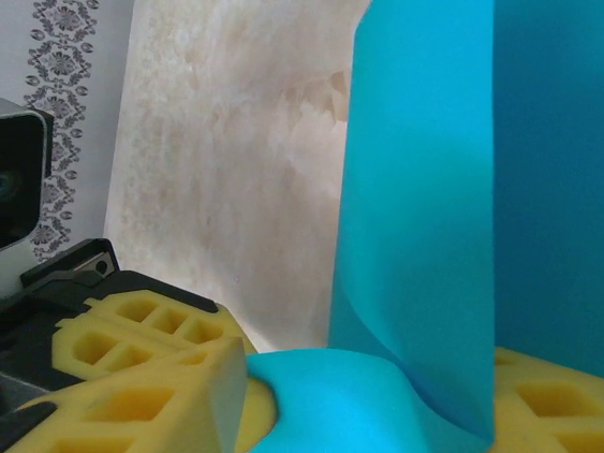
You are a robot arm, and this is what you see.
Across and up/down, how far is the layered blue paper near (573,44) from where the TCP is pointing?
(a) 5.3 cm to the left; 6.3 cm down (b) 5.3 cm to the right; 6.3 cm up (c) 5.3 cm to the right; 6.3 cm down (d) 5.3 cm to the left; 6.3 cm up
b
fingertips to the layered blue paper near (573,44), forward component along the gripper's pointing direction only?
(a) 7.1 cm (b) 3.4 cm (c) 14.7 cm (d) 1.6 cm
b
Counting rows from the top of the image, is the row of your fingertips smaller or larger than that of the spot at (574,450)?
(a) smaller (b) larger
a
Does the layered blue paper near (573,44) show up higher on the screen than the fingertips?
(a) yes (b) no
a
